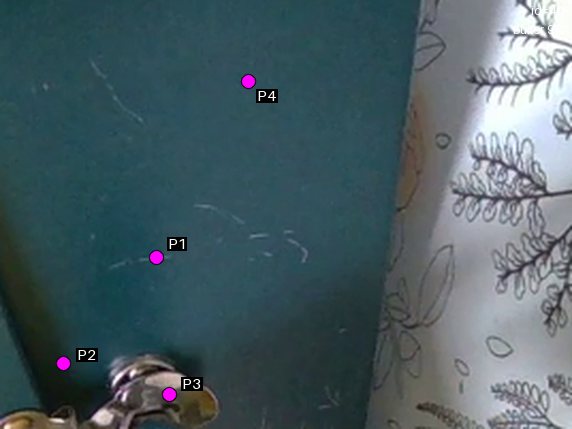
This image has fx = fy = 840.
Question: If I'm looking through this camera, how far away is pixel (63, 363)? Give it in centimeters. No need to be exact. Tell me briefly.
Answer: It's 13 cm away.

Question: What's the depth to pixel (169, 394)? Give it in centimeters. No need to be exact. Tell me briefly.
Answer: The depth is 13 cm.

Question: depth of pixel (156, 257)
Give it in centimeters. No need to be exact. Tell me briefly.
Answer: It's roughly 12 cm from the lens.

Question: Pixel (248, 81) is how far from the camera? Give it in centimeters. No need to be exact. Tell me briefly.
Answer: Looks like 11 cm.

